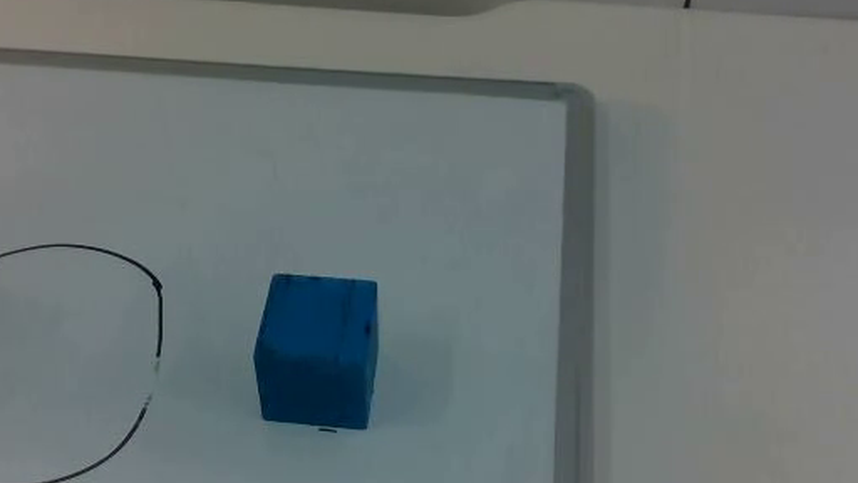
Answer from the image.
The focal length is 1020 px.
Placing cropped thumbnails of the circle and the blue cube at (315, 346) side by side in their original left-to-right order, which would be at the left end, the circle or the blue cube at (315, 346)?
the circle

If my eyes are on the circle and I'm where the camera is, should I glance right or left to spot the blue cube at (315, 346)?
right

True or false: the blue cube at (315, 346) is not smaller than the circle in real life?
false

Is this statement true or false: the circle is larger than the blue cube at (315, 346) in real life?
true

